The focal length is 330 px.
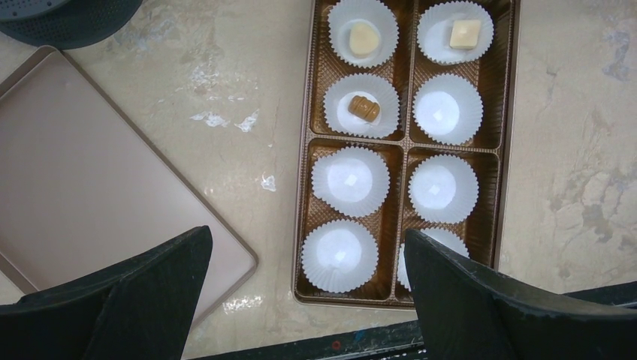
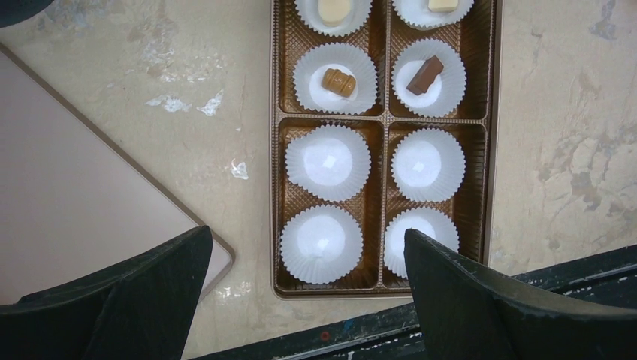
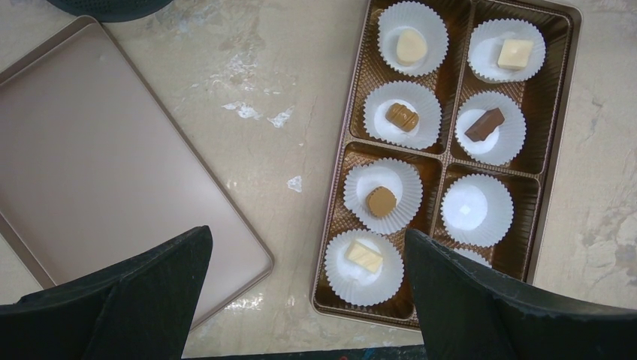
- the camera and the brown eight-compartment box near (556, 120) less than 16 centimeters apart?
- No
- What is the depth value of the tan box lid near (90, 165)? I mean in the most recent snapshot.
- Approximately 33.4 centimeters
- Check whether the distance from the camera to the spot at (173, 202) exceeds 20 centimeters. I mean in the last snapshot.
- Yes
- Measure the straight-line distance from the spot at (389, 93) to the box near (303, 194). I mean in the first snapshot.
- Approximately 13.7 centimeters
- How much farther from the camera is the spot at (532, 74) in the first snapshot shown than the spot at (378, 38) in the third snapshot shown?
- 5.2 centimeters
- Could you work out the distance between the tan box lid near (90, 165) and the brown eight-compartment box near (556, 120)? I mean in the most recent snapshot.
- Approximately 46.5 centimeters
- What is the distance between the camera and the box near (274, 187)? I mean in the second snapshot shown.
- Approximately 28.0 centimeters
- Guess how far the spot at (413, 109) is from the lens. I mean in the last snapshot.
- Approximately 33.4 centimeters
